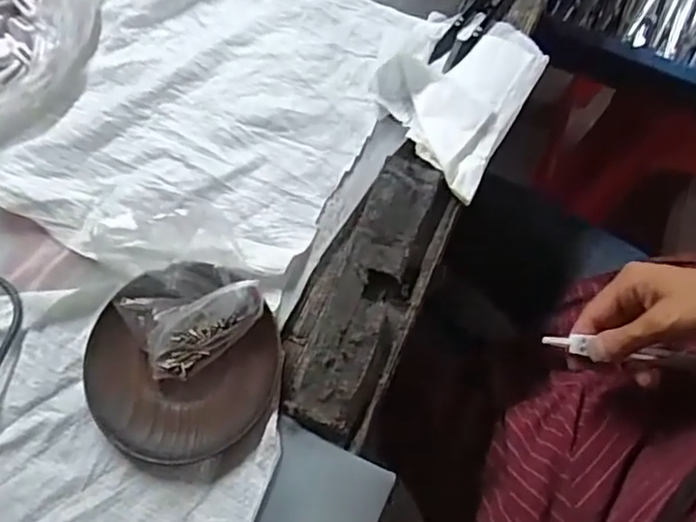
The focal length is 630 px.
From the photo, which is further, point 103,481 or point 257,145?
point 257,145

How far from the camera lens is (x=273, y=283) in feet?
1.33

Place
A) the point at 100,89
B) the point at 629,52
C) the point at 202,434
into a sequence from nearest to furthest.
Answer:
the point at 202,434 < the point at 100,89 < the point at 629,52

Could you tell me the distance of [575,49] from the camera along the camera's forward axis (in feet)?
1.85

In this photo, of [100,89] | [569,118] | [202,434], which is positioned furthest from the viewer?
[569,118]

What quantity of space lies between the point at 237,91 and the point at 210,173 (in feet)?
0.22

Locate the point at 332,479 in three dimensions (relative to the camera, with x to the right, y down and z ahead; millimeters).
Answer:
(-9, 129, 373)

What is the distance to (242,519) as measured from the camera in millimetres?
362

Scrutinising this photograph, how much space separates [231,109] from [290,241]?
107 mm

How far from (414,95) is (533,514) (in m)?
0.32

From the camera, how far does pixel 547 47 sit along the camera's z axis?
0.57 metres

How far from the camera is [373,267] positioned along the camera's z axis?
393 mm

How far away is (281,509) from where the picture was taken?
14.44 inches

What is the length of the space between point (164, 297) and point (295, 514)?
0.497 ft

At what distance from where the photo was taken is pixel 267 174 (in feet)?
1.42

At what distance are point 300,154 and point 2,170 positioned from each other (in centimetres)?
19.7

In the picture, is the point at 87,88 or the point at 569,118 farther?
the point at 569,118

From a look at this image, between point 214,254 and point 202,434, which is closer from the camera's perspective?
point 202,434

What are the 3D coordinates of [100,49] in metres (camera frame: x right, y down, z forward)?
(-0.182, -0.156, 0.467)

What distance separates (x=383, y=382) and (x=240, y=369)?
3.45 inches

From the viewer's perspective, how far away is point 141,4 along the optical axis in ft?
1.53

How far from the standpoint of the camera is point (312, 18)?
471mm

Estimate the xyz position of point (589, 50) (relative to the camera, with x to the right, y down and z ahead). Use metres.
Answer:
(0.218, -0.191, 0.561)
